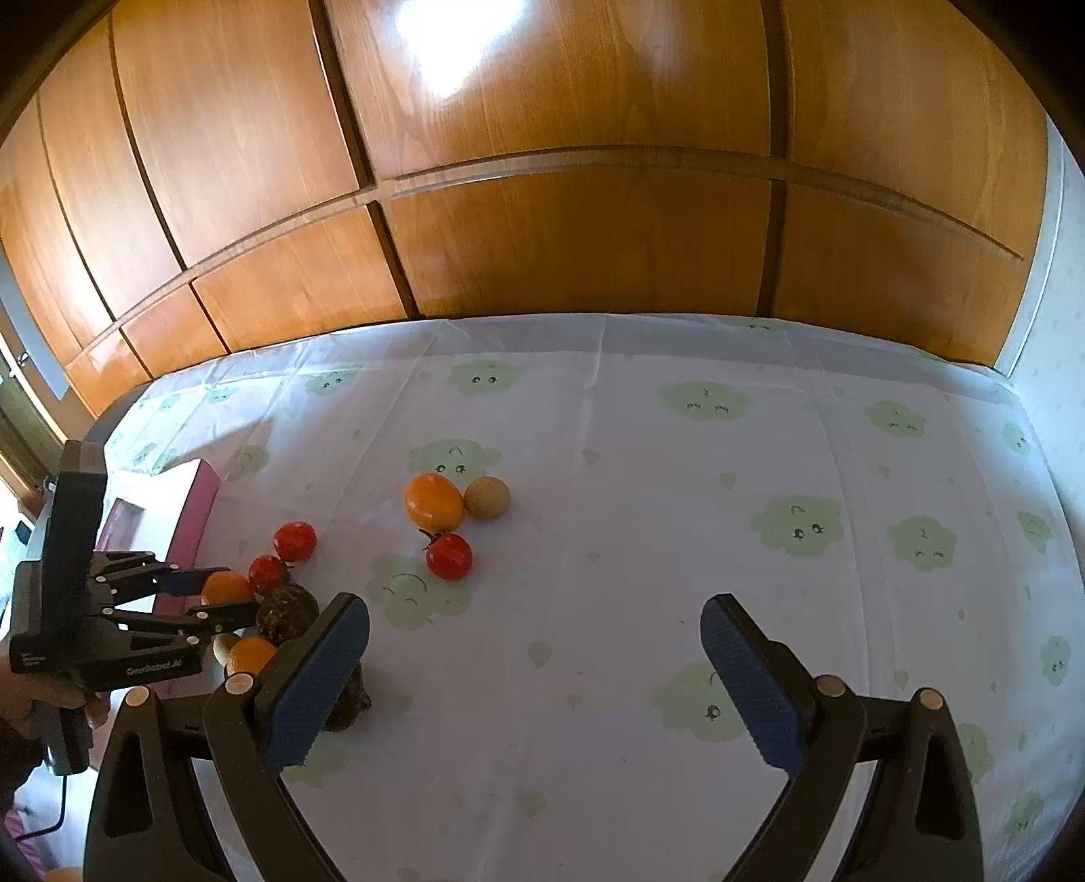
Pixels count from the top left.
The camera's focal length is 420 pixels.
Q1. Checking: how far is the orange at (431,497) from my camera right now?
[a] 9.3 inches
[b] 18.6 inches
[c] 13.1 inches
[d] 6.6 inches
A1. [a]

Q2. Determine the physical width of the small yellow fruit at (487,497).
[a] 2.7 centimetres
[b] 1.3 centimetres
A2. [a]

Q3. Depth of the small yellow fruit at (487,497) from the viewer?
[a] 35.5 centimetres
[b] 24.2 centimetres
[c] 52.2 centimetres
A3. [b]

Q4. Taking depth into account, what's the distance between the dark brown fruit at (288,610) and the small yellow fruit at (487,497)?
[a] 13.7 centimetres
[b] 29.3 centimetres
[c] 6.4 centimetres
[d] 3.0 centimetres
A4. [a]

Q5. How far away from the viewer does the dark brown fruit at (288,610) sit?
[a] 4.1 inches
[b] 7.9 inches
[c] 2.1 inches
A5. [b]

